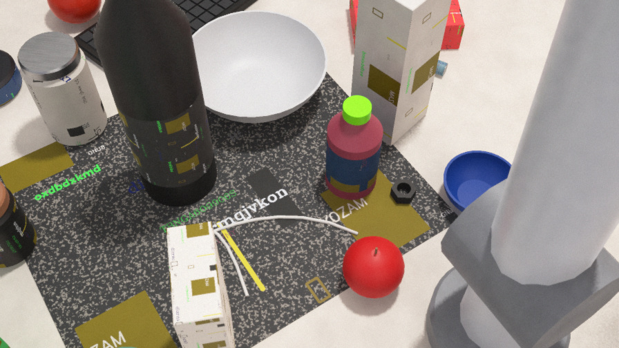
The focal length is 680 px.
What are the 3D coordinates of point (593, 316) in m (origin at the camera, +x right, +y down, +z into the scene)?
(0.297, 0.149, 0.717)

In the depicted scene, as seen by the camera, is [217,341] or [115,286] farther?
[115,286]

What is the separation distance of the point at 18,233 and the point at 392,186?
41.1 centimetres

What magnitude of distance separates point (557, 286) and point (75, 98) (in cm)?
55.0

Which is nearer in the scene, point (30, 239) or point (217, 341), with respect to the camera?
point (217, 341)

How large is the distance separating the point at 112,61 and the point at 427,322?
0.397m

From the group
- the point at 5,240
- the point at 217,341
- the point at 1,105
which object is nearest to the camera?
the point at 217,341

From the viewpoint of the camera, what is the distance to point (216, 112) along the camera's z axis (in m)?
0.809

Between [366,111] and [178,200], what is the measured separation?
0.242 metres

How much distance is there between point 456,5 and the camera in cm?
92.8

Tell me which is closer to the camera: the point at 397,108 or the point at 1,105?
the point at 397,108

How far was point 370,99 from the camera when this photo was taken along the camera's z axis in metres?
0.811

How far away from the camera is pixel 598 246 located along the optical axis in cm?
48.6

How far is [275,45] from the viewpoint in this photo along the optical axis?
91.5cm

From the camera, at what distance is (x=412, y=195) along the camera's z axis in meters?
0.787

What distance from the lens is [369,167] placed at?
0.754 metres

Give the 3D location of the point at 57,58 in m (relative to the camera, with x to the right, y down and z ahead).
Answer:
(-0.275, -0.126, 0.747)

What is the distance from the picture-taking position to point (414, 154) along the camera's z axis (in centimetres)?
83.8

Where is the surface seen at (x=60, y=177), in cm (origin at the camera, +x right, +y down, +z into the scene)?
(-29.7, 0.5, 81.5)

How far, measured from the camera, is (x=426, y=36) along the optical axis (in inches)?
28.65

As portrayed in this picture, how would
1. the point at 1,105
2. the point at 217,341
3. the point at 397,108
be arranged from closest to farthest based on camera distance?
the point at 217,341 → the point at 397,108 → the point at 1,105

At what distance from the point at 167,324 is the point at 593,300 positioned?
412 millimetres

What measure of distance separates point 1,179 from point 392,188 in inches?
18.25
